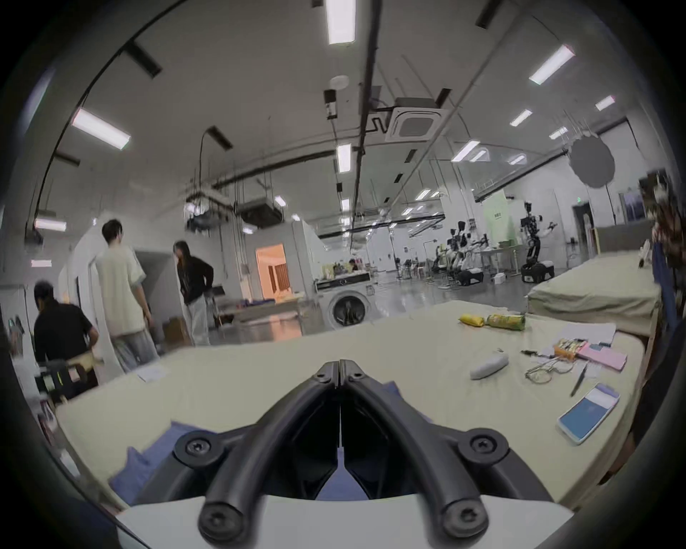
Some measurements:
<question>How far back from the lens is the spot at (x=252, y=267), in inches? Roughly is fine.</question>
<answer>276</answer>
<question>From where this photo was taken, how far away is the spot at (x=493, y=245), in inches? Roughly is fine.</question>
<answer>167</answer>
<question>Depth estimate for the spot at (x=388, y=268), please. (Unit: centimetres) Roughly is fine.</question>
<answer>816</answer>
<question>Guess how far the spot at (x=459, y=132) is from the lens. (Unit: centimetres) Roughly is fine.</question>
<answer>572</answer>
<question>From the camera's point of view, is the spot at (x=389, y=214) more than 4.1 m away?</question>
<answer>Yes.</answer>
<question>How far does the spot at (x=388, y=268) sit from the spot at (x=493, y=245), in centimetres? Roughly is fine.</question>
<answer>441</answer>
